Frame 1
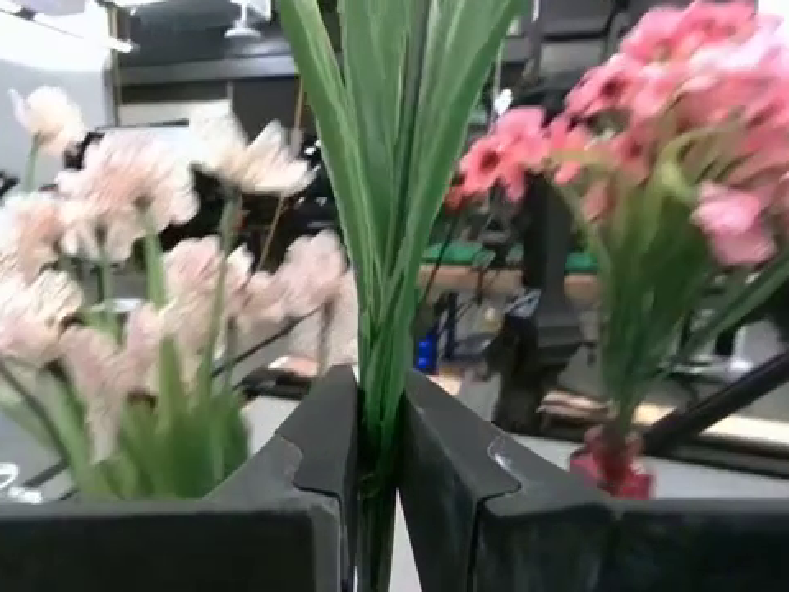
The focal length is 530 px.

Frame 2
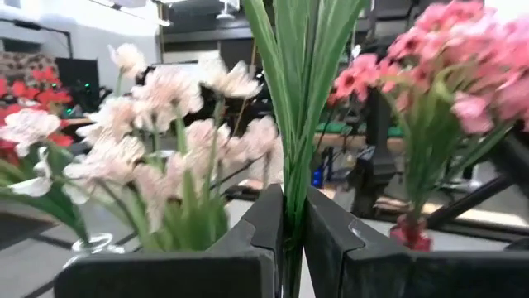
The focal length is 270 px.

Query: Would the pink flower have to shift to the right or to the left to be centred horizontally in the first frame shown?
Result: left
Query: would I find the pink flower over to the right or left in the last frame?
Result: right
